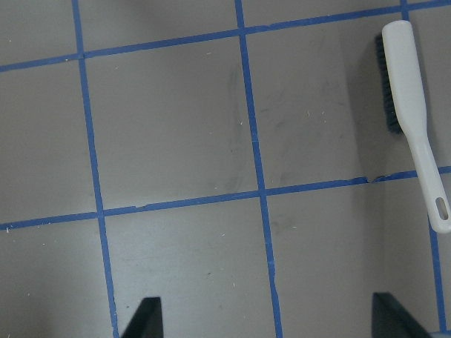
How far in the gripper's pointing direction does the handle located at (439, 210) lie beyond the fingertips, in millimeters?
Approximately 257mm.

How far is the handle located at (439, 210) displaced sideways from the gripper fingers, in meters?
Right 0.228m.

